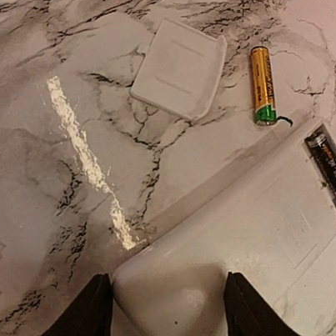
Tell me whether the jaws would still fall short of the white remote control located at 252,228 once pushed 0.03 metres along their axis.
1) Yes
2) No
2
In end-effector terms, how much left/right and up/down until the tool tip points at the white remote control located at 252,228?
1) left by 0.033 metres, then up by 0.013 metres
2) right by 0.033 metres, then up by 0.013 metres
2
